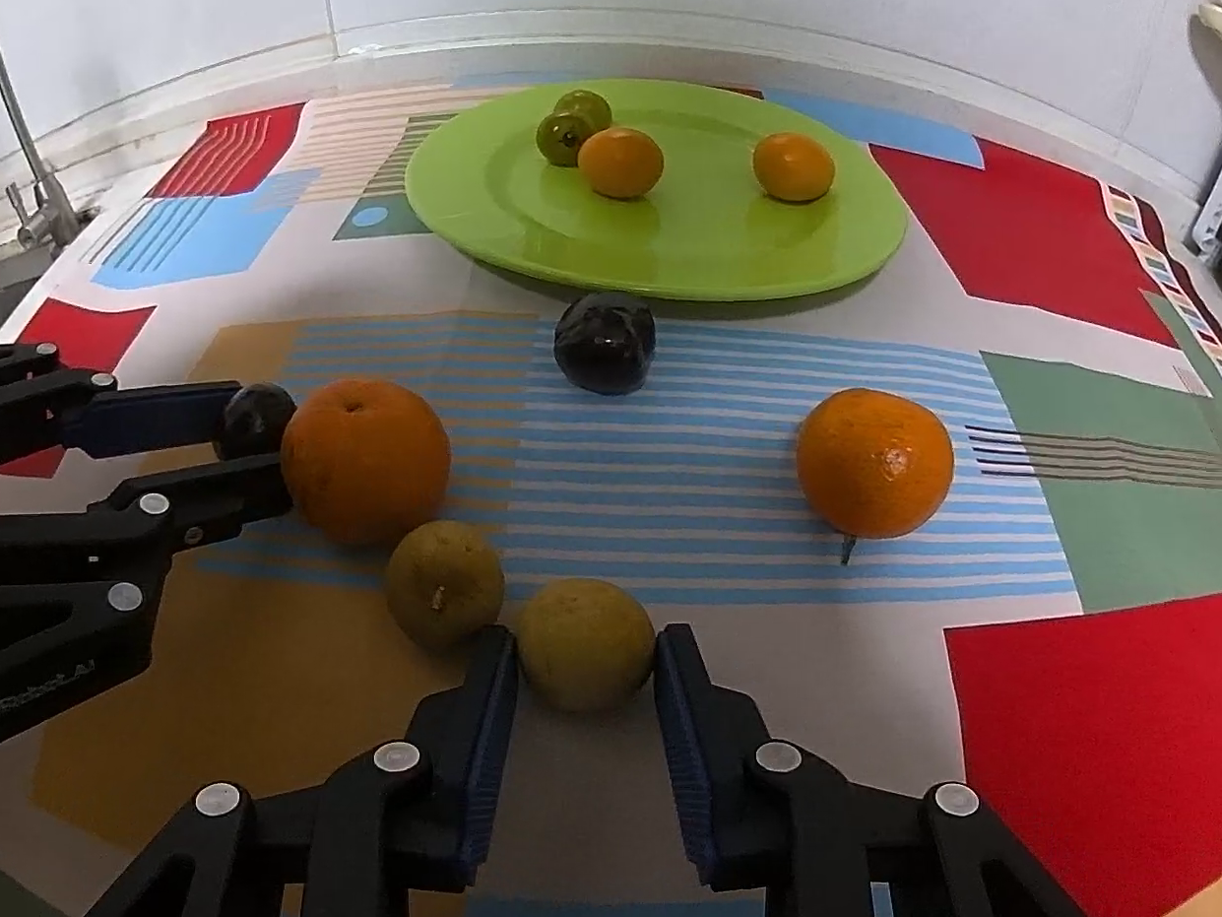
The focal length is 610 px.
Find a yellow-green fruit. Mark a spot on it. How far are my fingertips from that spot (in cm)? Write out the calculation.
Where the fingertips would meet: at (589, 646), depth ~ 12.9 cm
Yellow-green fruit: at (584, 635), depth ~ 11.0 cm
Forward = object depth - fingertip depth = 11.0 - 12.9 = -1.9 cm
Right of the fingertips ~ -0.1 cm
Down from the fingertips ~ -0.7 cm
Straight-line distance = sqrt(forward**2 + right**2 + down**2) = sqrt((-1.9)**2 + (-0.1)**2 + (-0.7)**2) = 2.0 cm
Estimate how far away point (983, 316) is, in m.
0.21
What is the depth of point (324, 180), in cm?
27.2
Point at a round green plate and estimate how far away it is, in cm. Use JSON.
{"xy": [704, 235], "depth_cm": 22.3}
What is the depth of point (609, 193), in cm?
23.4
